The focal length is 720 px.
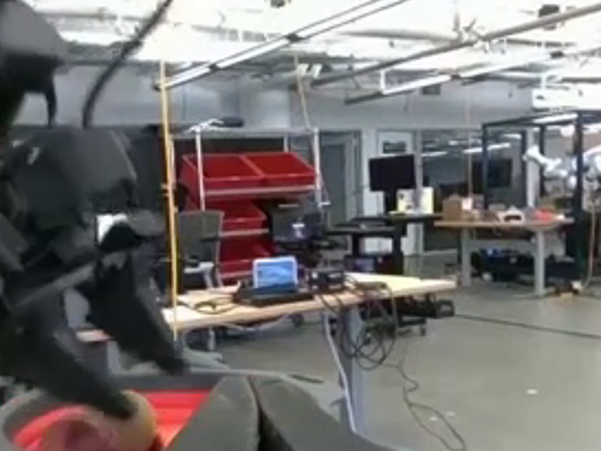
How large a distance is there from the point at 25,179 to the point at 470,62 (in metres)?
6.281

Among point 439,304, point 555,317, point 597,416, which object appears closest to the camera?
point 439,304

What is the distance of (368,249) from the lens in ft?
19.550

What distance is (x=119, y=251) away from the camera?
416 mm

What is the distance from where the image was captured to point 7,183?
14.27 inches

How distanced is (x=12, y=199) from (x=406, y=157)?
5.780 metres

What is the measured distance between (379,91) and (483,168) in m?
1.122

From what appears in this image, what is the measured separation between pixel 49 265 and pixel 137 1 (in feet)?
16.560

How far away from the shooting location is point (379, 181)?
240.04 inches

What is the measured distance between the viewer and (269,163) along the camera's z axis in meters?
5.774

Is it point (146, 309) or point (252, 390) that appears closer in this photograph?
point (252, 390)

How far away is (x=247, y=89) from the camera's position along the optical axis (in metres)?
5.923

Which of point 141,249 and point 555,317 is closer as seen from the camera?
point 141,249

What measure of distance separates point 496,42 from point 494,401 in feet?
11.091

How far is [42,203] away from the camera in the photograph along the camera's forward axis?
1.178 feet

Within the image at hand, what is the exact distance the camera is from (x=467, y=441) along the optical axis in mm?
3432

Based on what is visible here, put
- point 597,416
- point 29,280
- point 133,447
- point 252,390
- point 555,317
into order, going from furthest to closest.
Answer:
1. point 555,317
2. point 597,416
3. point 133,447
4. point 29,280
5. point 252,390

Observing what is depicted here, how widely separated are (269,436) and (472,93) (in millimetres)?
6679

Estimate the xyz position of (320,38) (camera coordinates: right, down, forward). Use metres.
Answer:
(0.127, -1.482, 5.896)

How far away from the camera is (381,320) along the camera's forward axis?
11.049ft

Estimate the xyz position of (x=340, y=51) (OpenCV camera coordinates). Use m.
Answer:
(0.287, -1.397, 6.005)

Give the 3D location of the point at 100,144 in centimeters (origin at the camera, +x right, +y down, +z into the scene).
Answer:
(-10.7, -4.4, 37.2)

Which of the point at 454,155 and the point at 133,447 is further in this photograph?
the point at 454,155
